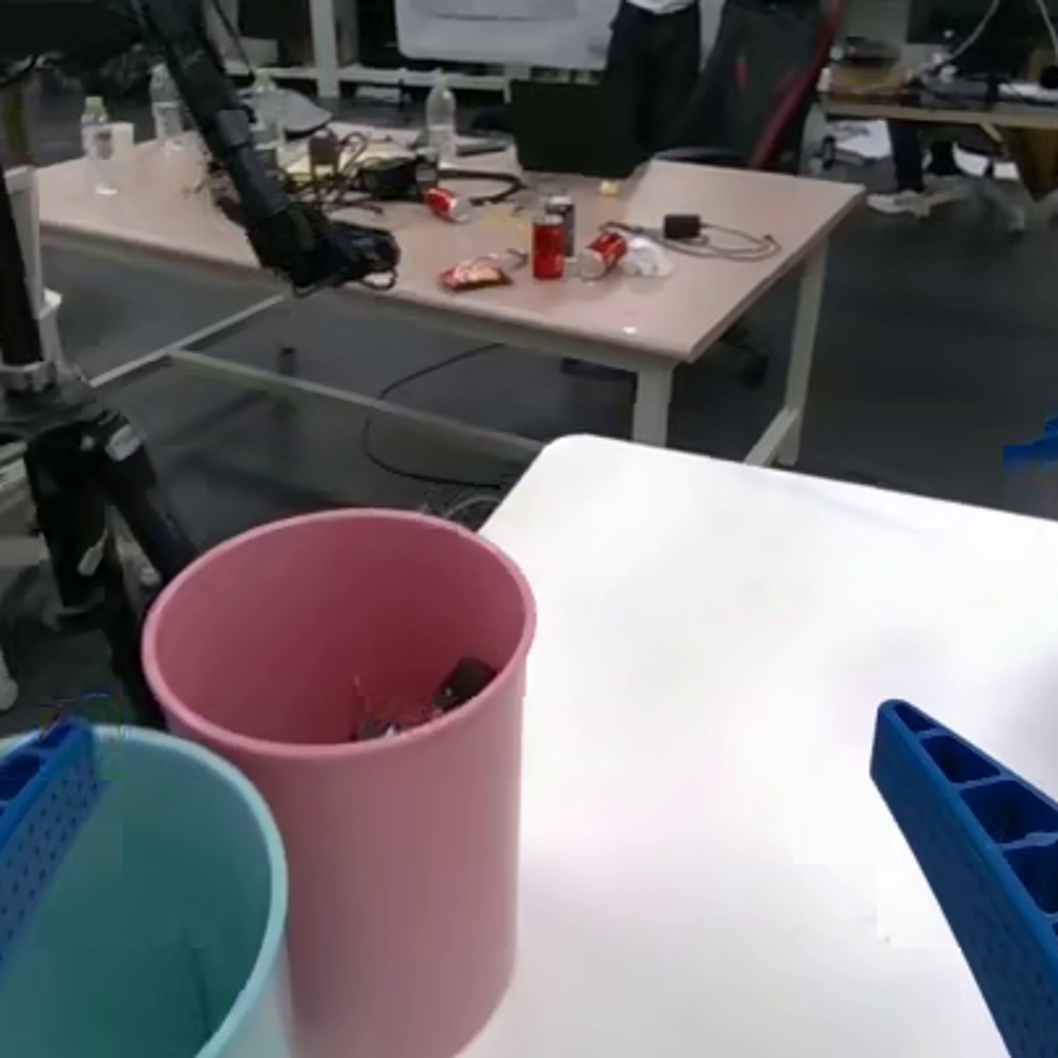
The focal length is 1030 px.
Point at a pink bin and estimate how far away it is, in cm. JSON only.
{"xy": [396, 865], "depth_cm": 40.7}
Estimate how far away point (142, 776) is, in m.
0.378
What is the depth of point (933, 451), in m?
2.719
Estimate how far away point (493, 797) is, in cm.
43.2
